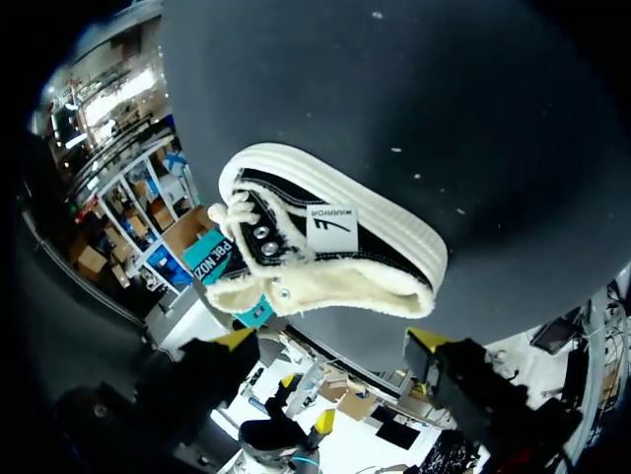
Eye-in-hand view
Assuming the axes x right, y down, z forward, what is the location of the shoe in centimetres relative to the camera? 2.8, 0.2, 14.1
